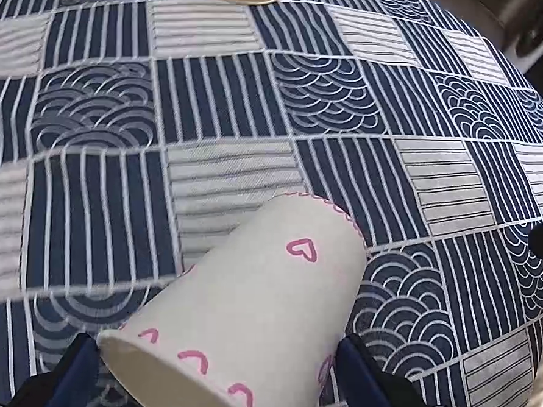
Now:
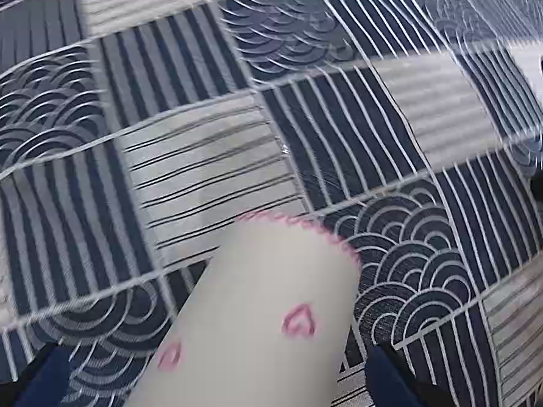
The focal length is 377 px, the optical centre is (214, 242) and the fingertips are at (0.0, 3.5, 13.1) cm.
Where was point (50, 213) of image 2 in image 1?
[85, 201]
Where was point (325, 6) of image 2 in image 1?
[361, 79]
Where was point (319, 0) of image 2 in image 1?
[356, 73]
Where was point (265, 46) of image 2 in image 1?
[305, 103]
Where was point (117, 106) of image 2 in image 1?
[165, 122]
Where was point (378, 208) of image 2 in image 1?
[382, 262]
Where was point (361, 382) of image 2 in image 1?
out of view
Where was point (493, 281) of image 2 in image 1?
[475, 346]
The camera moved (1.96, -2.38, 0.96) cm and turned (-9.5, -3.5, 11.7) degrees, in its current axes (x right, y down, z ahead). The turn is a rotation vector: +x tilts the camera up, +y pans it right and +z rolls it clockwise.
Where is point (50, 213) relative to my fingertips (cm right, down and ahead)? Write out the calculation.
Match in image 1: (85, 201)
Lens distortion: significant, but it mostly cancels in the depth
With the camera's turn undone = (85, 201) rotated by (9.5, 3.5, -11.7) degrees = (95, 163)
Shift in y = 163 − 213 = -50 px
Pixels from centre = 163 − 242 = -79 px
Depth = (focal length × move down − pixels from centre × move ahead) / shift = (377 × (-2.38) − (-79) × 0.96) / (-50) = (-897.26 − (-75.84)) / (-50) = -821.42 / (-50) = 16.4 cm
Right of the camera ≈ -7.7 cm
Down from the camera ≈ -1.4 cm
From the fingertips = (right, down, depth) − fingertips = (-7.7, -1.4, 16.4) − (0.0, 3.5, 13.1) = (-7.7, -4.9, 3.3) cm
Between the fingers? no
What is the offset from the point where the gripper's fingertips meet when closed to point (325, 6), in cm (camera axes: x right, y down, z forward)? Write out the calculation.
Match in image 1: (361, 79)
Lens distortion: too large to triangulate
Depth by eye ≈ 20.3 cm
Right of the camera ≈ 7.2 cm
Down from the camera ≈ -15.4 cm
From the fingertips = (right, down, depth) − fingertips = (7.2, -15.4, 20.3) − (0.0, 3.5, 13.1) = (7.2, -18.9, 7.2) cm
Between the fingers? no
